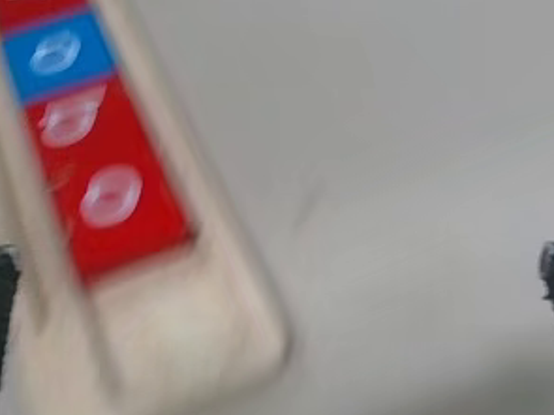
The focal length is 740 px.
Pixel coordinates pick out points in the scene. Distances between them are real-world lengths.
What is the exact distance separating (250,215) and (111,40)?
0.080m

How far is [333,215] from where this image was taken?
0.197 metres

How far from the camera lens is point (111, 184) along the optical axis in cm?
19.3

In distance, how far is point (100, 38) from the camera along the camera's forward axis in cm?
22.4

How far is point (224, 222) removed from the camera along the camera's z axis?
0.195 meters

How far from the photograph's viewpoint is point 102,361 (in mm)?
173

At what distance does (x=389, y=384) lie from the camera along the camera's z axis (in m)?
0.168

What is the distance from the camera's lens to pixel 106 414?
16.5 centimetres

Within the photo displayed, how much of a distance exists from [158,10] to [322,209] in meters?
0.095

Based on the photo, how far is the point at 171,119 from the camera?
0.216 meters

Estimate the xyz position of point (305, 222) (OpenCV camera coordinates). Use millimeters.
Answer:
(7, 4, 196)

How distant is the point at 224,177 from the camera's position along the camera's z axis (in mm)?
205

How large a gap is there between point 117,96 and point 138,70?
0.019 m

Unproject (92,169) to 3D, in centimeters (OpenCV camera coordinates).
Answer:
(-4.9, -1.0, 19.6)

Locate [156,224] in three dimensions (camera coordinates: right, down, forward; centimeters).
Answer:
(-3.0, 0.4, 18.6)

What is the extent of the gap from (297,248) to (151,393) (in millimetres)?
52
